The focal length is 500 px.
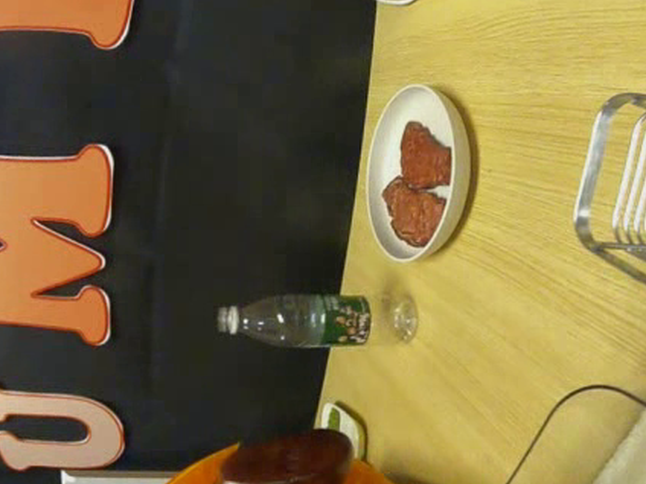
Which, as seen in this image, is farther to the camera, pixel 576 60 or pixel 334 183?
pixel 334 183

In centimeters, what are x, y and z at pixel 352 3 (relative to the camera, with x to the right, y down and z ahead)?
(5.7, -43.1, 69.8)

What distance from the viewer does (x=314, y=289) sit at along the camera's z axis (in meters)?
0.849

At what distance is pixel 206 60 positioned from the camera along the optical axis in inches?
26.42

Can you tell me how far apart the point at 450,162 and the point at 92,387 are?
2.489ft

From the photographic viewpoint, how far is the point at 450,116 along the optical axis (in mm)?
452

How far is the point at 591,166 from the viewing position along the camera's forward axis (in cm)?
31.1

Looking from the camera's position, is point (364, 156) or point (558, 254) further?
point (364, 156)

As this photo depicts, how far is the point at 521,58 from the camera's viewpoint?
1.241 feet

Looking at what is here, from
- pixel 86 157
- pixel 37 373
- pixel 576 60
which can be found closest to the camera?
pixel 576 60

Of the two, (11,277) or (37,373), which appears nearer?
(11,277)

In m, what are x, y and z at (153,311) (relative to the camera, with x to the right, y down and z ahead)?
(-0.285, 0.135, 0.783)

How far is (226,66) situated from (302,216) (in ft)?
0.983

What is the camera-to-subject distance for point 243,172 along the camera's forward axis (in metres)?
0.745

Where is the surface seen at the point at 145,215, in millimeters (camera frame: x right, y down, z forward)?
(-276, -47, 725)

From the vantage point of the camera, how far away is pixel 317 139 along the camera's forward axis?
2.492 ft

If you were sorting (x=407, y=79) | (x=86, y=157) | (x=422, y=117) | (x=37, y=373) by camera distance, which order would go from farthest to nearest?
(x=37, y=373), (x=86, y=157), (x=407, y=79), (x=422, y=117)

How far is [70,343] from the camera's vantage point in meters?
0.762

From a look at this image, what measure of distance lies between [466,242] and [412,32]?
1.055 feet

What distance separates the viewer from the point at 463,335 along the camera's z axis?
470mm

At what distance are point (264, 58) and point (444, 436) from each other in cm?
63.3

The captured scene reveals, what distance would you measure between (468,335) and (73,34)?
0.701 metres

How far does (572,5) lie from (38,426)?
112.2 centimetres
